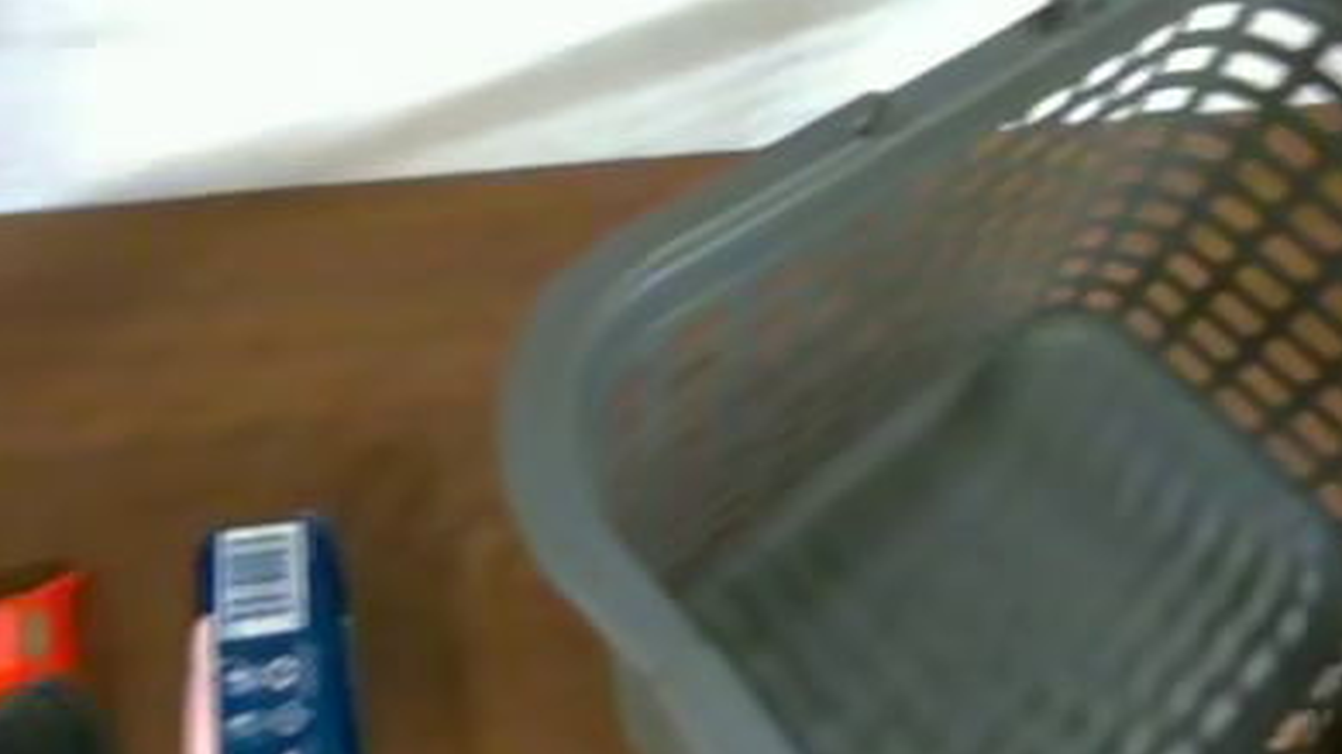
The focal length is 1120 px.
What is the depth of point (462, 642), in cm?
51.4
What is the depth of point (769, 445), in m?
0.483
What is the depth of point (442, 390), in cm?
58.2
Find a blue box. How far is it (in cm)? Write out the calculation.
Location: (280, 752)
Edge pixels: (186, 745), (355, 735)
Apparent size = √((355 - 186)² + (745 - 735)²) = 169 px
Physical size ≈ 6.0 cm
Depth = focal length × physical size / apparent size = 1120 × 6.0 / 169 = 39.8 cm
